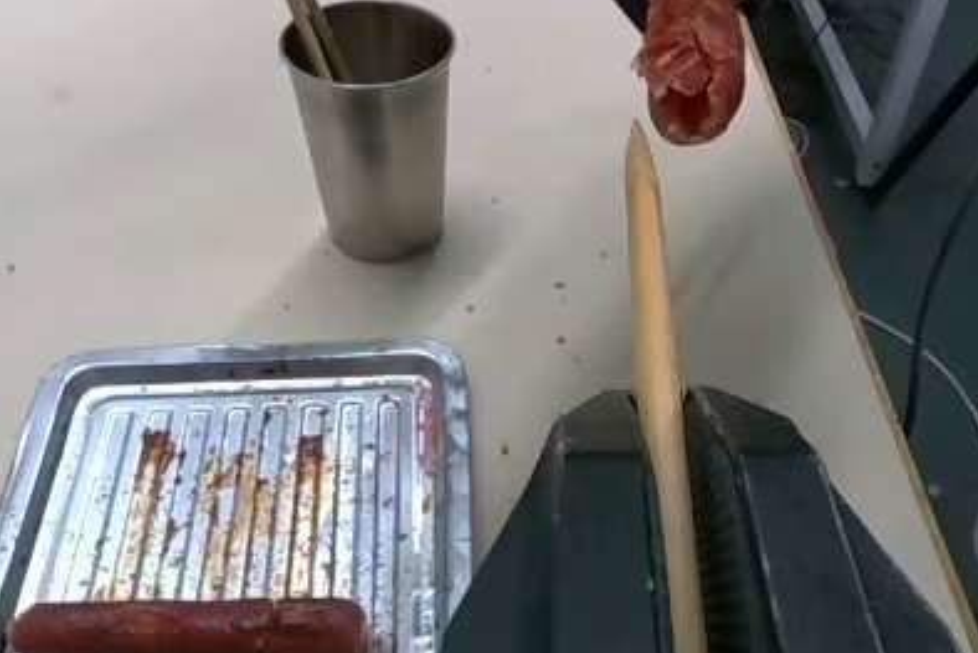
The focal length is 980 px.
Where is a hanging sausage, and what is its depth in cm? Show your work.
Position in the image: (691, 21)
Edges: (646, 17), (740, 17)
Size in the image = 740 - 646 = 94 px
True size ≈ 1.7 cm
Depth = focal length · true size / size in the image = 980 · 1.7 / 94 = 17.7 cm
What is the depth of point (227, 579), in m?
0.28
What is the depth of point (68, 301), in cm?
35.8
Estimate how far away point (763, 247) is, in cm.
40.7
